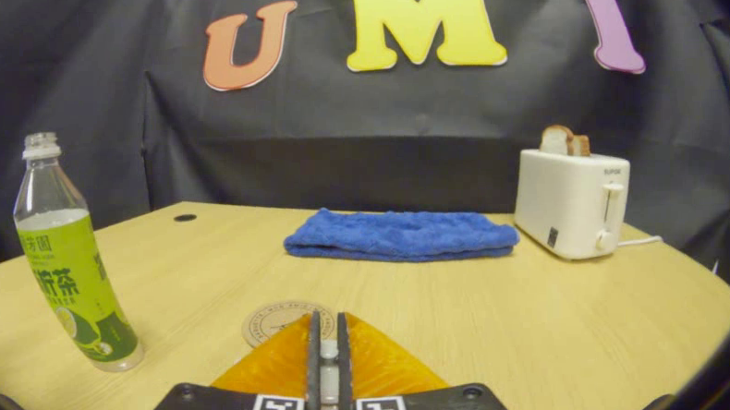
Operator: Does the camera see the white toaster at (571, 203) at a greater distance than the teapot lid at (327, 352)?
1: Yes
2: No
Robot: 1
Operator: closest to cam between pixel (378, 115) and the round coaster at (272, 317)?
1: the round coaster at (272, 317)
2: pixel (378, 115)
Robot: 1
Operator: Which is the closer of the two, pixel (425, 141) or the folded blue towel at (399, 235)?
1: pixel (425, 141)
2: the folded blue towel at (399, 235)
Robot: 2
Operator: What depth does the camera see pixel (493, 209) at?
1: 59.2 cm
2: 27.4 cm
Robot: 1
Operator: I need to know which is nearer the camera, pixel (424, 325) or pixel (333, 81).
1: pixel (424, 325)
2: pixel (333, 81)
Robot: 1
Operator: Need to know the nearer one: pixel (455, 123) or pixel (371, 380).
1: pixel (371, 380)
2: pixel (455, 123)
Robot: 1
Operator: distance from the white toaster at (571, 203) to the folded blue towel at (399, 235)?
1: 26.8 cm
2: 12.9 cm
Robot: 1
